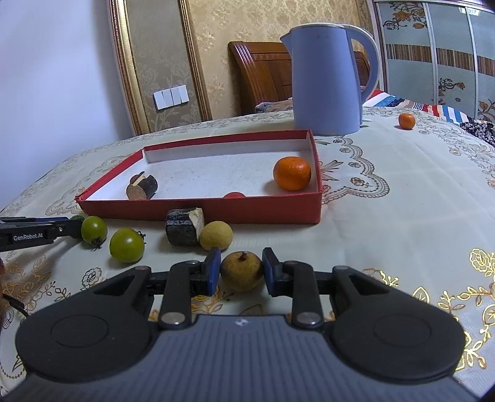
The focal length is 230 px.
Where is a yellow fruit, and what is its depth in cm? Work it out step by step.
Position in the image: (217, 233)
Edge pixels: (199, 236), (232, 234)
Apparent size = √((232 − 199)² + (236 − 234)²) = 33 px
Real size ≈ 2.8 cm
Depth = focal length × real size ÷ apparent size = 230 × 2.8 ÷ 33 = 19.5 cm
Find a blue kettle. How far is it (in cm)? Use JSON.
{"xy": [329, 98], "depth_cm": 39.7}
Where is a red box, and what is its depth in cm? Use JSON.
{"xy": [195, 172], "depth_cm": 35.6}
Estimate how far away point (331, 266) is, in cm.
15.9
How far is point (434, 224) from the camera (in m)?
0.164
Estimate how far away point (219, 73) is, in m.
1.183
